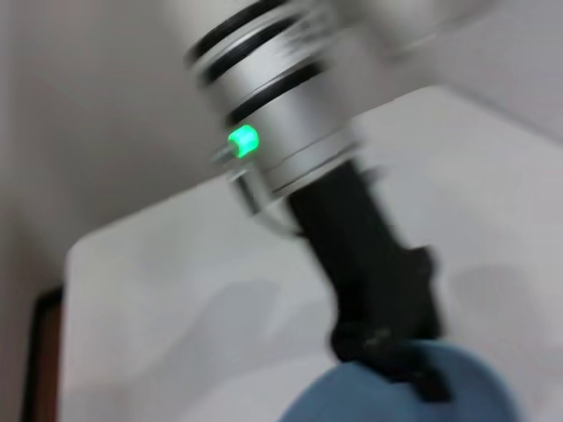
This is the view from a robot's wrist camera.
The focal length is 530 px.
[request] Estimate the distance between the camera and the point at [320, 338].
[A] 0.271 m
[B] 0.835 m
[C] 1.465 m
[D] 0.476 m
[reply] D
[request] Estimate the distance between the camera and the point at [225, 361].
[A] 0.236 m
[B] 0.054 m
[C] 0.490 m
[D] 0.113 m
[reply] C
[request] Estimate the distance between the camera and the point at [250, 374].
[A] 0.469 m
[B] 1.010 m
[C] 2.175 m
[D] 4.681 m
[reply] A
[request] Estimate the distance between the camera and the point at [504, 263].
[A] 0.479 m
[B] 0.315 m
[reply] A
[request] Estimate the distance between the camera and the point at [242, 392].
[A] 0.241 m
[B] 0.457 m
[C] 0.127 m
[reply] B
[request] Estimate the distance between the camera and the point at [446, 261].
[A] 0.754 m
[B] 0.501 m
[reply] B
